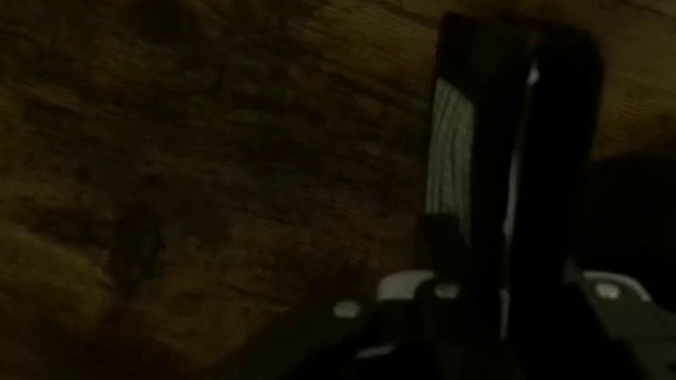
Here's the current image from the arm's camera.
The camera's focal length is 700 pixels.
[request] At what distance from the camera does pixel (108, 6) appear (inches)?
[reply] I'd estimate 13.3 inches.
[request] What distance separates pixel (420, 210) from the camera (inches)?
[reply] Roughly 14.2 inches from the viewpoint.
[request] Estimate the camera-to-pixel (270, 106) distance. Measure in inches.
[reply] Its depth is about 13.7 inches.
